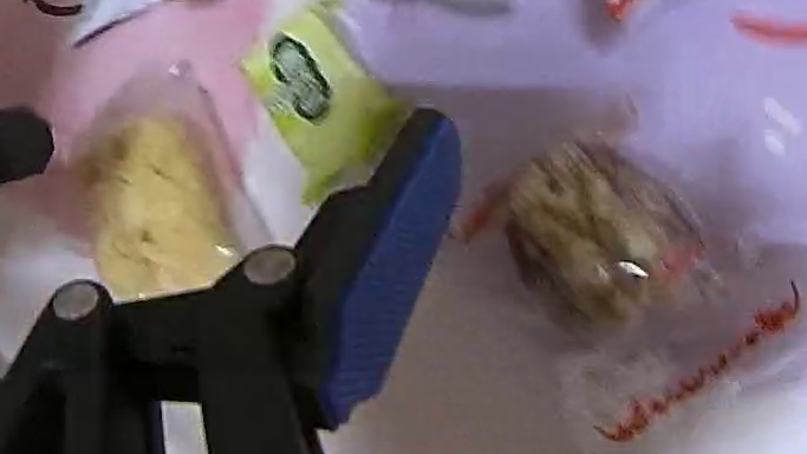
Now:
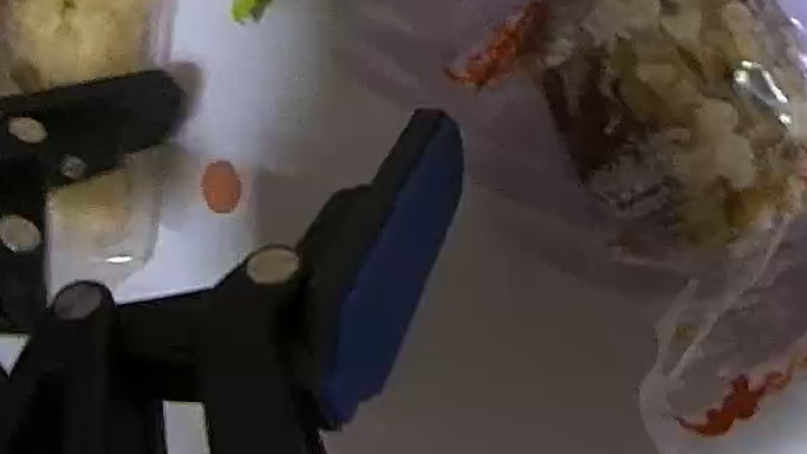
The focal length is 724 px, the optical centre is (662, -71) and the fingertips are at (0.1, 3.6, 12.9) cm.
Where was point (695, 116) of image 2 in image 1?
[569, 250]
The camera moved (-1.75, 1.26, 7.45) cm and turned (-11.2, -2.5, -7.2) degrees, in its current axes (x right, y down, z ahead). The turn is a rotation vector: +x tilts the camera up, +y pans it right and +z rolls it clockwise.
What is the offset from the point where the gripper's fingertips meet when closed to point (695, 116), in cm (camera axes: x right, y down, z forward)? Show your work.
Match in image 1: (569, 250)
Lens distortion: too large to triangulate
Estimated depth ≈ 10.1 cm
Right of the camera = (x - centre x) × depth / focal length = (695 - 662) × 10.1 / 724 = 0.5 cm
Down from the camera = (y - centre y) × depth / focal length = (116 - (-71)) × 10.1 / 724 = 2.6 cm
Offset = (right, down, depth) - fingertips = (0.5, 2.6, 10.1) - (0.1, 3.6, 12.9) = (0.4, -1.0, -2.8) cm
Would closing now pinch that exact spot? maybe
